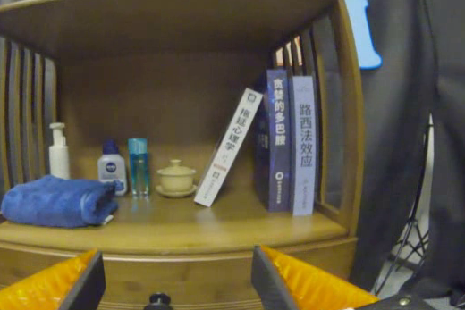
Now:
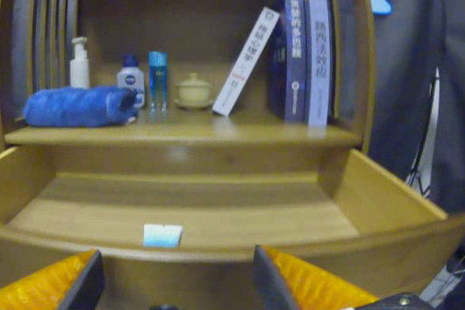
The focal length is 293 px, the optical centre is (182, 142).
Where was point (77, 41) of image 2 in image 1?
[55, 126]
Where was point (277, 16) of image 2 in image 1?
[260, 98]
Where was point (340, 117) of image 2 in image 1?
[326, 204]
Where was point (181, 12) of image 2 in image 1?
[162, 89]
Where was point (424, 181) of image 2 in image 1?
[422, 228]
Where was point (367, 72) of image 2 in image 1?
[355, 164]
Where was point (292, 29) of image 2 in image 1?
[276, 114]
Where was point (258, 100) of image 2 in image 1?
[244, 179]
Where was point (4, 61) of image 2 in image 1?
out of view
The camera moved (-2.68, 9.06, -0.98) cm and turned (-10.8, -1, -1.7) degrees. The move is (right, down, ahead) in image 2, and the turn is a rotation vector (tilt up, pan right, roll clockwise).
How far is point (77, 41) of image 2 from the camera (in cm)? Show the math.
In image 1: (55, 126)
Lens distortion: too large to triangulate
Depth by eye ≈ 56.2 cm
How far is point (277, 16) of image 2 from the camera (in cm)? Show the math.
In image 1: (260, 98)
Lens distortion: too large to triangulate
Depth by eye ≈ 48.4 cm
